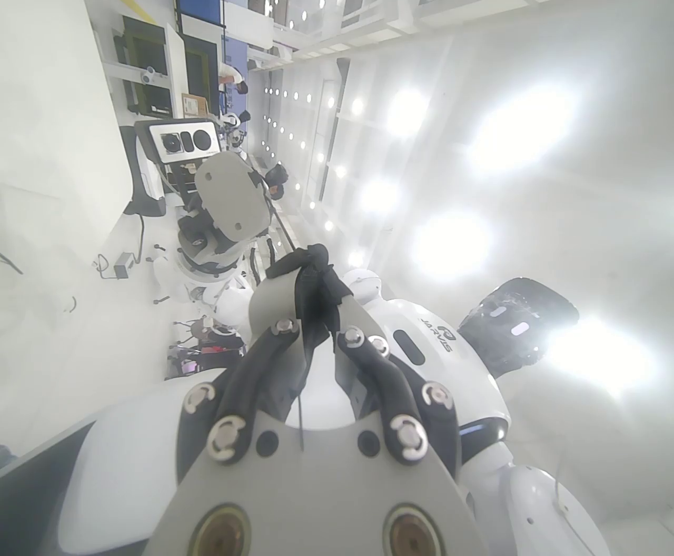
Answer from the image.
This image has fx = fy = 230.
Quick one: depth of the spot at pixel <153, 304>? Report lengths in feet. Number only. 8.7
Quick one: depth of the spot at pixel <224, 288>? Report lengths in feet. Number only. 1.1
Quick one: depth of the spot at pixel <343, 174>? Report lengths in feet. Number only. 18.5
Quick one: depth of the spot at pixel <561, 47>? Report lengths in feet. Number only. 8.6
Quick one: depth of the spot at pixel <575, 83>? Report lengths in feet. Number only. 8.3
Quick one: depth of the spot at pixel <155, 349>? Report lengths in feet. Number only. 8.4
0.13 feet — is the spot at pixel <405, 377> closer than that to the camera? (Y/N) N
